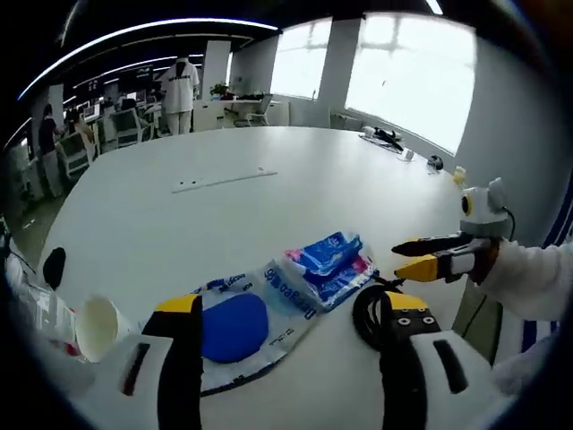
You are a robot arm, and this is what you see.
Please determine how far apart the white worktop located at [269, 215] and point [286, 186] are.
Options: 12.9 cm | 18.2 cm
-> 12.9 cm
How far does the white worktop located at [269, 215] lie from the point of view of this shot?
Options: 22.8 cm | 37.7 cm
-> 37.7 cm
Can you tell how far point [198, 238] is from the camera?
Options: 14.1 cm | 29.5 cm | 3.2 cm | 6.7 cm
-> 29.5 cm
Is point [187, 118] in front of point [191, 260], as seen from the camera?
Options: No | Yes
-> No
Is the camera closer to point [286, 186] than to point [209, 258]?
Options: No | Yes
-> No
how far is it point [209, 258] to point [187, 118]
Options: 170.5 cm | 267.0 cm
-> 267.0 cm
